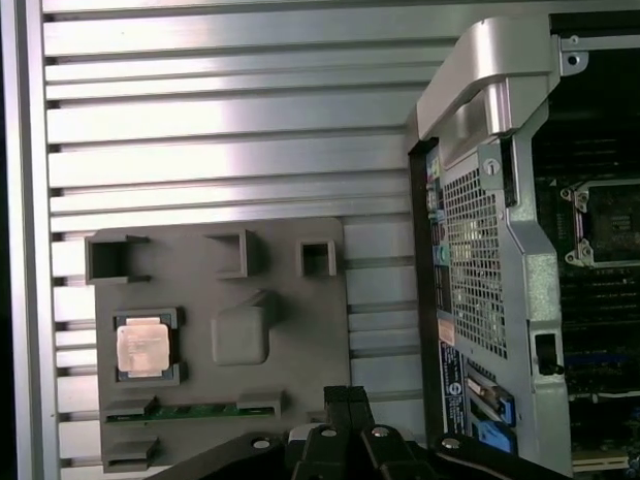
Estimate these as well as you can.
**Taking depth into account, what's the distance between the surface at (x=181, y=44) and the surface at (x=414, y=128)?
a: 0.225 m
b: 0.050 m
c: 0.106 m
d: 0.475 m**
a

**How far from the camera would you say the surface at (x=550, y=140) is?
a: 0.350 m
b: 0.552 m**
a

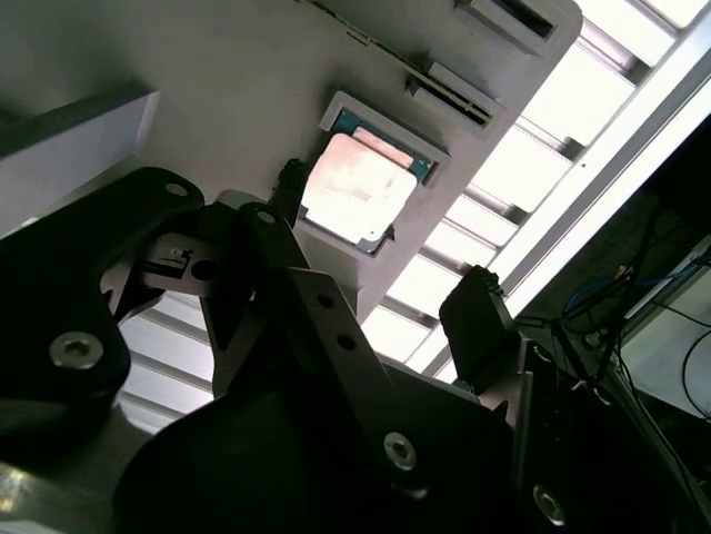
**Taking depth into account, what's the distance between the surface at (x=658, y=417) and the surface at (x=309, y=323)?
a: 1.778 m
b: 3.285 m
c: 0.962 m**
a

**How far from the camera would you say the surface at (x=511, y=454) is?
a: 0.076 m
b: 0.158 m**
a

